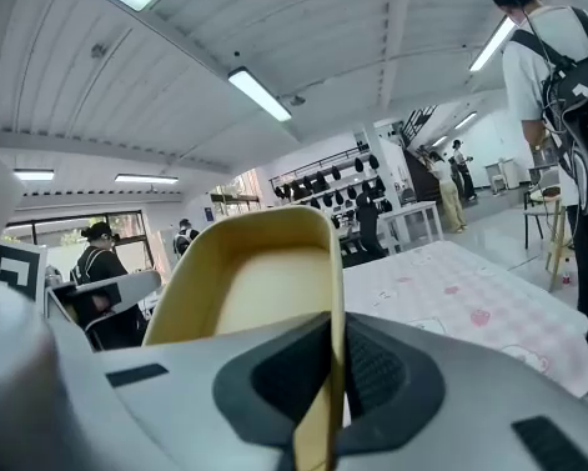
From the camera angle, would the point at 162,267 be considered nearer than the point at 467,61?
No

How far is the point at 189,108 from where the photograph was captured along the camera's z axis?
213.8 centimetres

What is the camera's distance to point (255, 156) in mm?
4352

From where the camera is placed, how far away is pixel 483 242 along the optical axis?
1.90m

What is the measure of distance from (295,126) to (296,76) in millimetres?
1430

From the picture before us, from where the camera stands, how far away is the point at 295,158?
18.117 ft

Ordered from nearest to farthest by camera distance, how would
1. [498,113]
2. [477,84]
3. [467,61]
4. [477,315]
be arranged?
[477,315], [467,61], [477,84], [498,113]

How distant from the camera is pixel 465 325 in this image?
228 mm

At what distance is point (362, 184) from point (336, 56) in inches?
78.11

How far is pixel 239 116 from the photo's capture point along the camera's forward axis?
2696 mm

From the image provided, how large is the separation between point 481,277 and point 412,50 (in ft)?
10.39

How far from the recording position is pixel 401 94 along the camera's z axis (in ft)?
8.93

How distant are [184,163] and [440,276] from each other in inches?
167.85

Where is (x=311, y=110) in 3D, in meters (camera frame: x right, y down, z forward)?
(0.238, -2.245, 2.986)

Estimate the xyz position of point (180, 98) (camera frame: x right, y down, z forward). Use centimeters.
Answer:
(-148.9, -162.6, 190.4)

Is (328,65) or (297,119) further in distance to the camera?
(297,119)

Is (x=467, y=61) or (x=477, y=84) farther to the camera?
(x=477, y=84)

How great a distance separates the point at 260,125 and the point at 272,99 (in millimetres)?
1257

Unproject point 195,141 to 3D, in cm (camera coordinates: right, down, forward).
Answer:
(-180.0, -159.1, 303.4)

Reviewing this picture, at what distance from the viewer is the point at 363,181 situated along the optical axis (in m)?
2.97

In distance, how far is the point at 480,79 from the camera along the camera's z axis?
5.987 feet

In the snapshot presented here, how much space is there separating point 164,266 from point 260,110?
13.064ft

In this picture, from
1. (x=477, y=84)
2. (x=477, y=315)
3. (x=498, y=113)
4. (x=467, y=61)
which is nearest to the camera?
(x=477, y=315)
